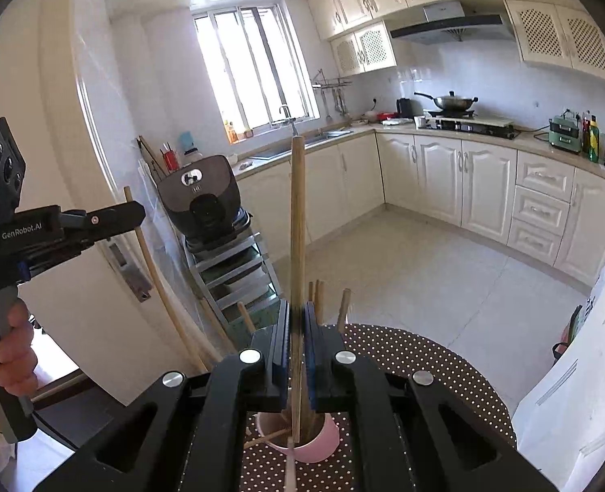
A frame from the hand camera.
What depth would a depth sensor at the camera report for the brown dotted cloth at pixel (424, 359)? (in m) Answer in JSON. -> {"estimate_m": 0.32}
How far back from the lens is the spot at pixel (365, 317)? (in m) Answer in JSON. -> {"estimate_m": 1.24}
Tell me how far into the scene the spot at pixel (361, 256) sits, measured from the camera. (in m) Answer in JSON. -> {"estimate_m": 1.69}
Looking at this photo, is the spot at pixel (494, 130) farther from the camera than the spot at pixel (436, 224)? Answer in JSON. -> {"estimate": false}
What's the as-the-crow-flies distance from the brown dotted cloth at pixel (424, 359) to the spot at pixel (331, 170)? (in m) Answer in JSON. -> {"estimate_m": 1.61}
